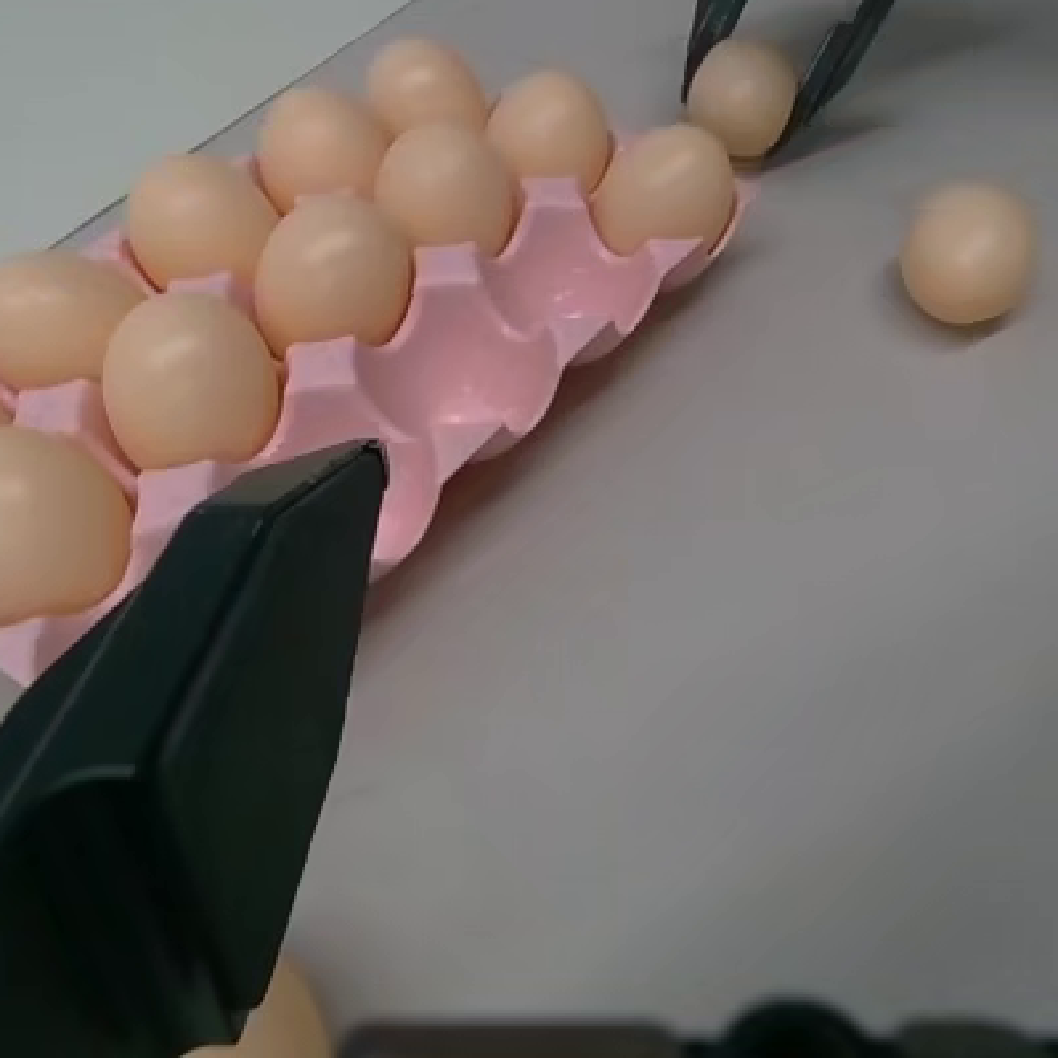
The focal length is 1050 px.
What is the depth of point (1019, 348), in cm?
29.8
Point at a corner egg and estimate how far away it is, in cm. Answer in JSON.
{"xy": [25, 526], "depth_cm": 21.3}
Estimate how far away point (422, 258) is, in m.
0.27
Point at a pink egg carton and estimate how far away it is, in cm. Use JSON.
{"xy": [465, 380], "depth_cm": 25.9}
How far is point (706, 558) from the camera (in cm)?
24.7
